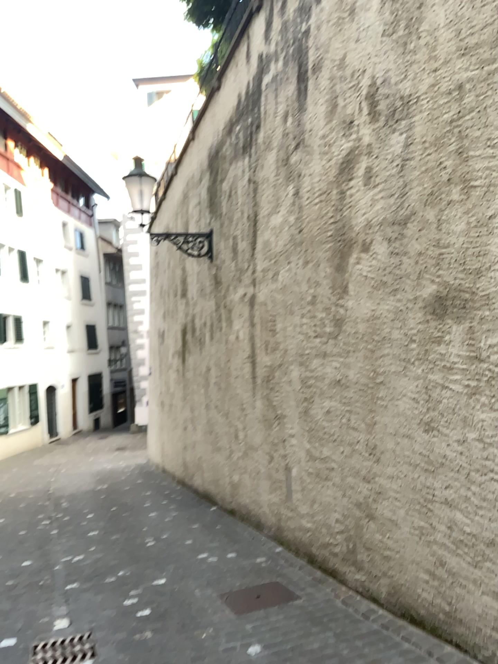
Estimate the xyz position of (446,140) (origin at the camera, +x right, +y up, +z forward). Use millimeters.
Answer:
(968, 901, 2723)

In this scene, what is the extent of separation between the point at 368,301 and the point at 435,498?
4.00 feet

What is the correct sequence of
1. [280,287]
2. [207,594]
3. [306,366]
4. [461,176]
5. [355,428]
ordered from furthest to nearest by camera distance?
1. [280,287]
2. [306,366]
3. [207,594]
4. [355,428]
5. [461,176]

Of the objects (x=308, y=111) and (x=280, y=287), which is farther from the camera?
(x=280, y=287)

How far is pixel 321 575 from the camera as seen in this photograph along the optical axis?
13.3 ft

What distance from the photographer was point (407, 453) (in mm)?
3053

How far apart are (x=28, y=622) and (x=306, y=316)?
2967mm

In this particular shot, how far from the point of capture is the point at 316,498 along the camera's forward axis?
4.22 m

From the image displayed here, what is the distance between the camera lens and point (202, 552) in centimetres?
473

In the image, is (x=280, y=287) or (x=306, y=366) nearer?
(x=306, y=366)

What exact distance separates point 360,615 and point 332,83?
3.51m

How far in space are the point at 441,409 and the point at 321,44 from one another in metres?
2.96

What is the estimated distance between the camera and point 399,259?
3113 millimetres

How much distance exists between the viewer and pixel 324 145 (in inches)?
161

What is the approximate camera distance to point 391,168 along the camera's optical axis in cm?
320

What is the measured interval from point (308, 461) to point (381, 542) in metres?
1.10

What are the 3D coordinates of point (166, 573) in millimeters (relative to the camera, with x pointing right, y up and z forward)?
(-642, -1948, 4375)

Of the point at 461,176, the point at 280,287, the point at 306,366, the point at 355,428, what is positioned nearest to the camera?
the point at 461,176

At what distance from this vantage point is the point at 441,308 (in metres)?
2.76

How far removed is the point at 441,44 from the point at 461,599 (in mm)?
2677

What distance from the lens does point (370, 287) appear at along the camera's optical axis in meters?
3.42

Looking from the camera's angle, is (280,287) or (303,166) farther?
(280,287)

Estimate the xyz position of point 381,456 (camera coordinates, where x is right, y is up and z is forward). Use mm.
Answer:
(794, -784, 3320)
